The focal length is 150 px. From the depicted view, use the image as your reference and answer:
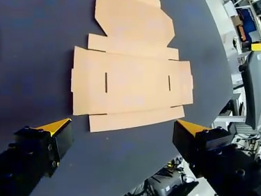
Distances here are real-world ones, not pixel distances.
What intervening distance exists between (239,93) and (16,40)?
2.649 m

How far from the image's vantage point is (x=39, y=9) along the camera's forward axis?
23.7 cm

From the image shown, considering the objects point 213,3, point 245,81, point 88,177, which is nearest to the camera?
point 88,177

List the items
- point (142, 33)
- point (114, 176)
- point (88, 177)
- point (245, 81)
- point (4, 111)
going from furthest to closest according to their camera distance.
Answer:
1. point (245, 81)
2. point (142, 33)
3. point (114, 176)
4. point (88, 177)
5. point (4, 111)

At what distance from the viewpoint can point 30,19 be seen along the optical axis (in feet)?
0.749

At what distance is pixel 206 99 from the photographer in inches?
20.52

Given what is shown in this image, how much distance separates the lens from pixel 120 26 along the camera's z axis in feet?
1.102

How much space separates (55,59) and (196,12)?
0.613 meters

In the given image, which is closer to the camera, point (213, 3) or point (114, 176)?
point (114, 176)

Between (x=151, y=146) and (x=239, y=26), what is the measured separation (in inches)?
168.47

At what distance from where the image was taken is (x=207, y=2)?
2.155 meters

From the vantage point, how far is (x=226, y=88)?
2.087 feet

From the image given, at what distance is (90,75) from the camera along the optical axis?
30.0cm

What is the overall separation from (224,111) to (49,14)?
2137 mm

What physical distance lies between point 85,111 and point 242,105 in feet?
7.984

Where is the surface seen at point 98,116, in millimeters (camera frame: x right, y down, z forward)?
(-68, 40, 309)

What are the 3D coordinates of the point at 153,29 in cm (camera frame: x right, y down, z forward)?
(6.9, -19.6, 39.1)

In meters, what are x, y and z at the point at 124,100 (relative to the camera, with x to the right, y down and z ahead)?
(-0.014, 0.007, 0.341)

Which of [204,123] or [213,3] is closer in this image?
[204,123]

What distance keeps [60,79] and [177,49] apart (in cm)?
35.5

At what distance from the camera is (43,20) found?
0.244 metres

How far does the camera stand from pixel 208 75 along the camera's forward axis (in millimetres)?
540

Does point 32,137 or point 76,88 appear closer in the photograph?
point 32,137
